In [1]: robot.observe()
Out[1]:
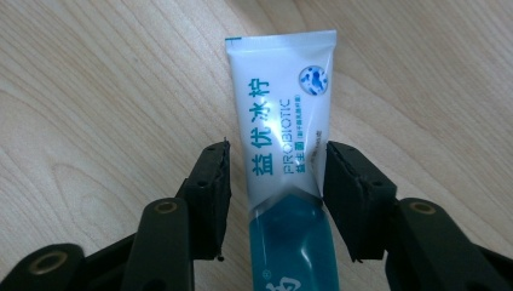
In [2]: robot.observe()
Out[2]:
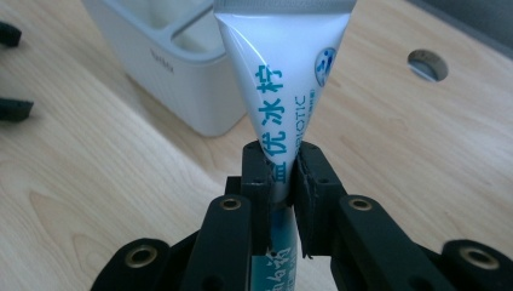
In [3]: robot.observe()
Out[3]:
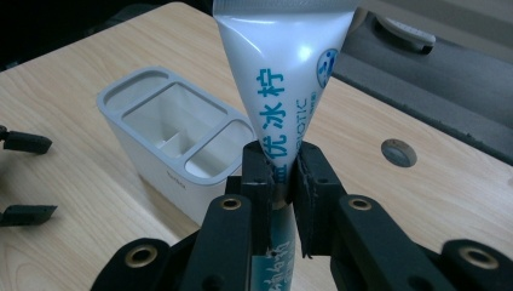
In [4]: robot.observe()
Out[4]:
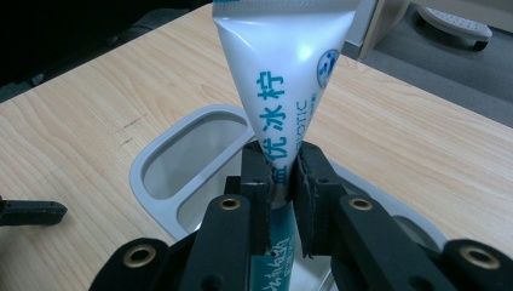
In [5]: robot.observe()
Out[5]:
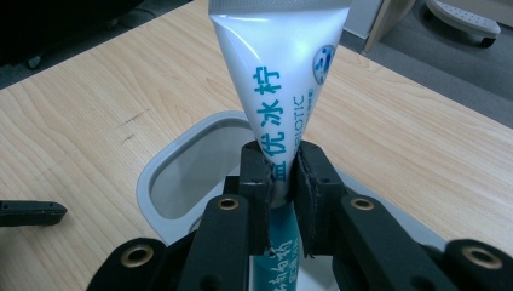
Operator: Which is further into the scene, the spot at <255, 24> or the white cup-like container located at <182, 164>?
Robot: My answer is the white cup-like container located at <182, 164>.
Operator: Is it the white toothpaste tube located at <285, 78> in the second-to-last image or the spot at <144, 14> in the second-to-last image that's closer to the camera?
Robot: That's the white toothpaste tube located at <285, 78> in the second-to-last image.
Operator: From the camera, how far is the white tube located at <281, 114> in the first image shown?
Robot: I'd say 10.6 cm.
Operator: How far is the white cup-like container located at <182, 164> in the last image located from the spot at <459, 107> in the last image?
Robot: roughly 33.9 cm
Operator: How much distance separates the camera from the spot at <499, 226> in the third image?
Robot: Depth: 31.2 cm.
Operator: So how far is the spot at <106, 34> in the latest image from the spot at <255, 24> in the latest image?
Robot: approx 154.0 cm
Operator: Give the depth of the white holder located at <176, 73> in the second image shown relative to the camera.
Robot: Its depth is about 17.0 cm.
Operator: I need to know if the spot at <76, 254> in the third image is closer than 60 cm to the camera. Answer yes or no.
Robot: yes
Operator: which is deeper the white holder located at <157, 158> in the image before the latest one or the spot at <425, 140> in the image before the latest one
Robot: The spot at <425, 140> in the image before the latest one sits farther back.
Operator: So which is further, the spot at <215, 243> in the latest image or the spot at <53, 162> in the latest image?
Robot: The spot at <53, 162> in the latest image is more distant.
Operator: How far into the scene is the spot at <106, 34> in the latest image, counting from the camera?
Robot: Approximately 130.9 cm.
